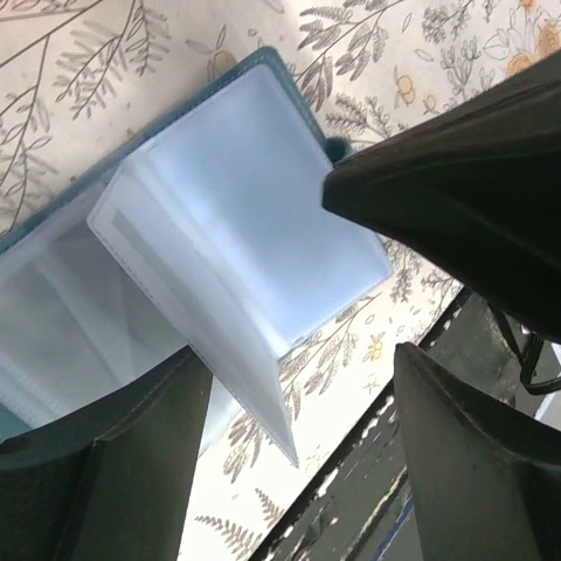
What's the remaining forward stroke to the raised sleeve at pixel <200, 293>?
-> 0.012 m.
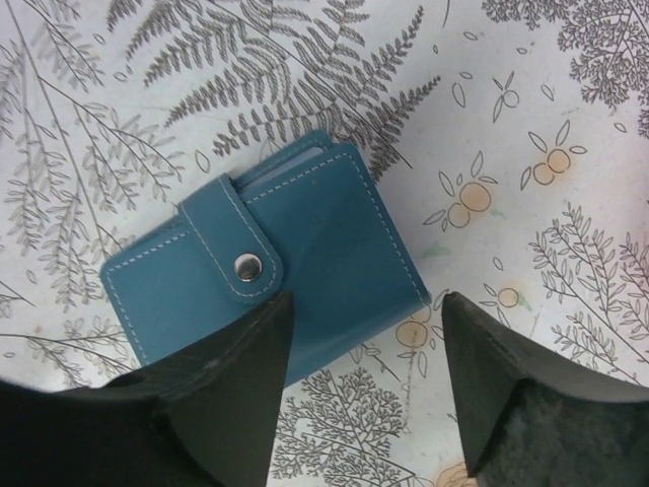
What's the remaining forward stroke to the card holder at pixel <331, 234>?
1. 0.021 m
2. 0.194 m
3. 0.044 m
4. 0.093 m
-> 1
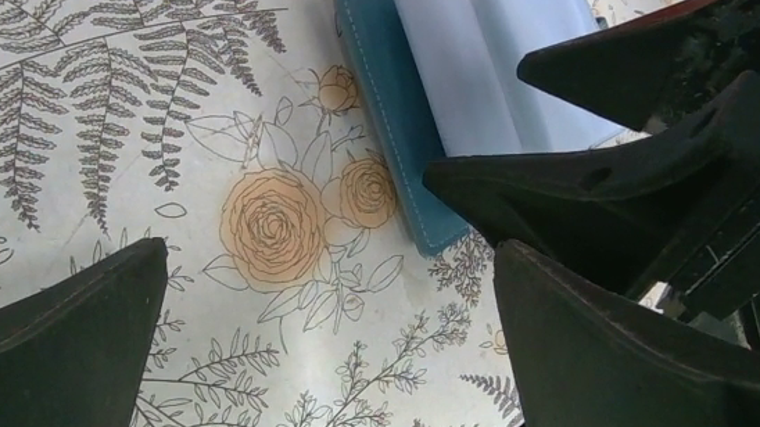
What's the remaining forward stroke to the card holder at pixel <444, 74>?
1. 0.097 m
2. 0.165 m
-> 1
